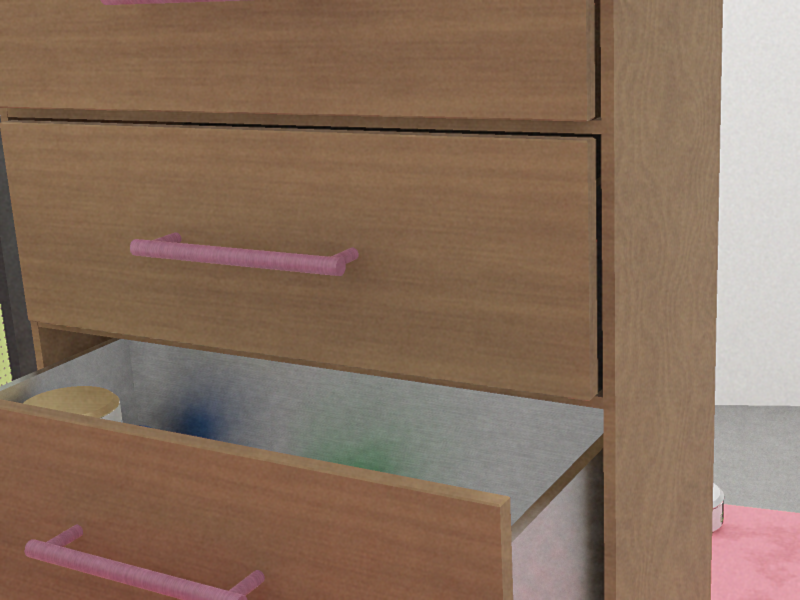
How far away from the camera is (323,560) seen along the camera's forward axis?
663 millimetres

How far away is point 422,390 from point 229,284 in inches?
6.32

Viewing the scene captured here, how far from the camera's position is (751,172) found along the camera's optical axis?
139.67 inches

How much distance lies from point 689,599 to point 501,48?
1.469 feet

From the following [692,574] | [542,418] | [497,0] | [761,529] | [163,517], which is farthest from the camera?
[761,529]

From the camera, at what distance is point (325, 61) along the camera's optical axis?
71.9 cm

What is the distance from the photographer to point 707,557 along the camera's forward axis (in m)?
0.917

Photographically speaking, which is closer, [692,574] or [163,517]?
[163,517]

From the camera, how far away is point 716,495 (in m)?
1.224

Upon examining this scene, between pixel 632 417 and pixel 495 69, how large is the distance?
225mm

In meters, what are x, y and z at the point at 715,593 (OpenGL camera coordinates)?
(0.290, -0.270, -1.110)

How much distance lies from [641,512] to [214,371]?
365 mm

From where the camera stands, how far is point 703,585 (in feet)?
2.999

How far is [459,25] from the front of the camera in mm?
669

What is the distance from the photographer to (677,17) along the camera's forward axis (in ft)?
2.393

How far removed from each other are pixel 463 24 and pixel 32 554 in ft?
1.330

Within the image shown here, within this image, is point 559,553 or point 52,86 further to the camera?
point 52,86

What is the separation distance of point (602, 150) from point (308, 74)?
0.613 feet

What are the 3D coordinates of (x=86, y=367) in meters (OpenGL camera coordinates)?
(-0.248, -0.053, -0.955)

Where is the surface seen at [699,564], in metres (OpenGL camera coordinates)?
(0.223, -0.197, -0.898)

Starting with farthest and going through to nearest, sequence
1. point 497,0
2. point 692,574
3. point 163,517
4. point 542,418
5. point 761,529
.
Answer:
1. point 761,529
2. point 692,574
3. point 542,418
4. point 163,517
5. point 497,0

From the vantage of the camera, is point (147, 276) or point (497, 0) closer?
point (497, 0)

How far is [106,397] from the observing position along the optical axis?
2.898 ft
